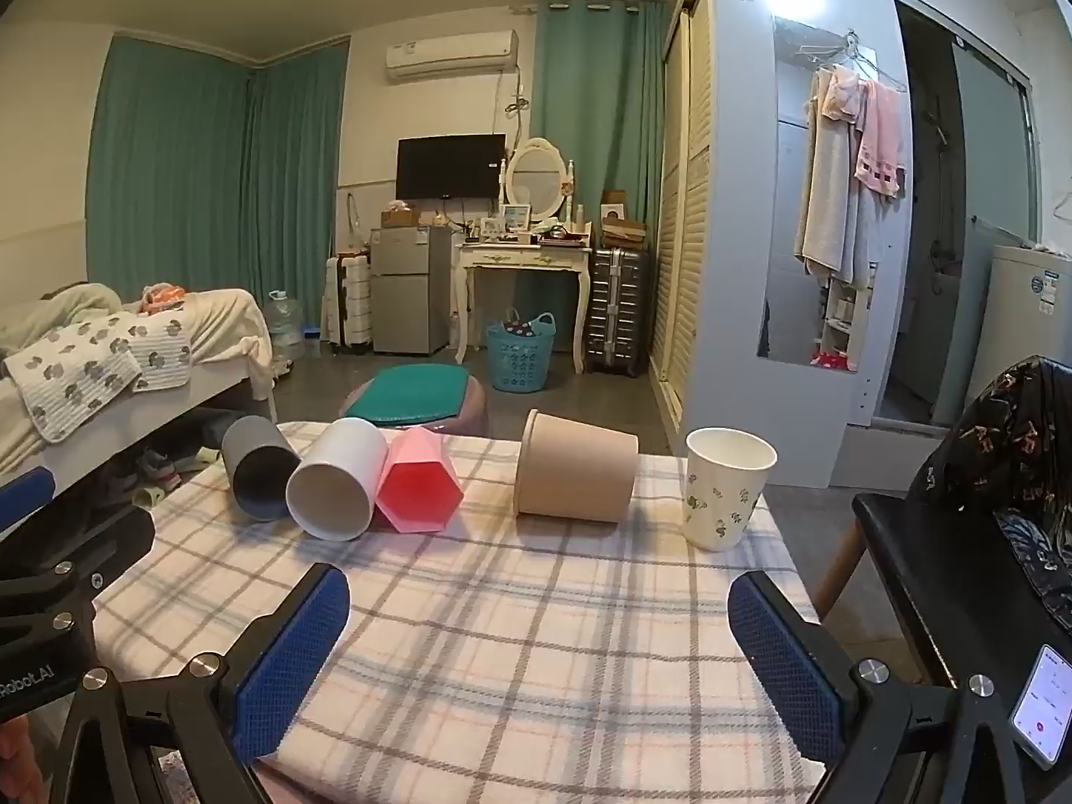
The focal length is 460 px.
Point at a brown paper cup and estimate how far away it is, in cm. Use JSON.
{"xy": [576, 469], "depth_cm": 33.6}
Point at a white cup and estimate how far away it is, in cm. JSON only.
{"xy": [732, 489], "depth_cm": 30.8}
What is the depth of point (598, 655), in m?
0.246
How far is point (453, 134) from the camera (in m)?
2.472
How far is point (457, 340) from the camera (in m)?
2.872
